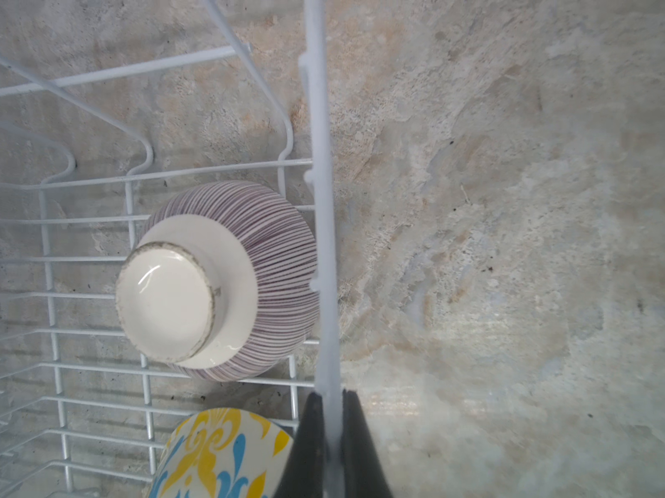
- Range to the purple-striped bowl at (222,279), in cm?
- ~11.9 cm
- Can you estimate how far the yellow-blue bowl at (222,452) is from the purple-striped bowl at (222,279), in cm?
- ~10.4 cm
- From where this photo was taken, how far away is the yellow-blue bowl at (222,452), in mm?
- ~157 mm
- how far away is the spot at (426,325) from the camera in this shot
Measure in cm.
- ~18.0 cm
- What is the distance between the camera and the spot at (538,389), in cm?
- ~16.9 cm
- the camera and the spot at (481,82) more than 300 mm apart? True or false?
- False
